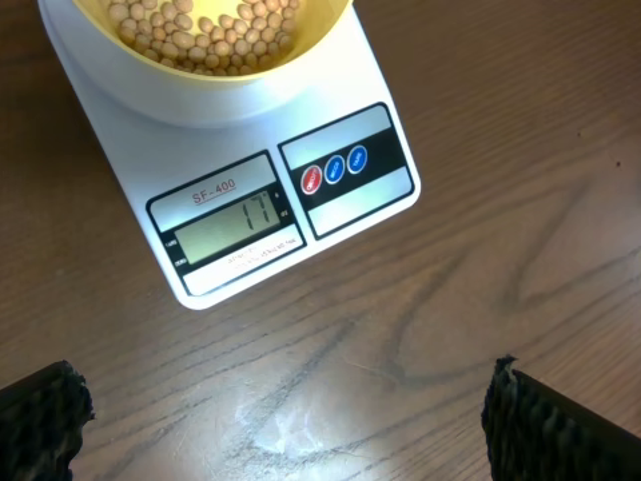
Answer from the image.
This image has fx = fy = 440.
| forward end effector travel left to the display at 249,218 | 13.6 cm |
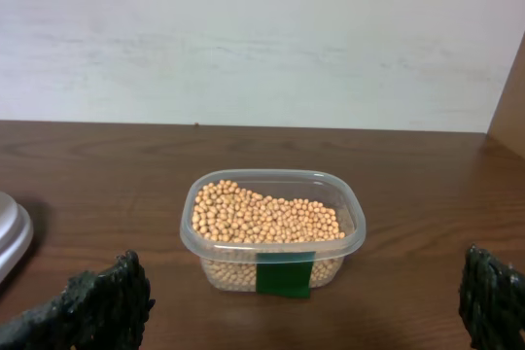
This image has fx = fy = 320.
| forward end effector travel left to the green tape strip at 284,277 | 13.5 cm |
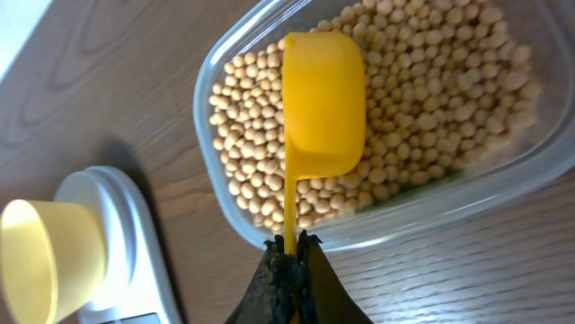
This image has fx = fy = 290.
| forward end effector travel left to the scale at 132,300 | 12.4 cm |
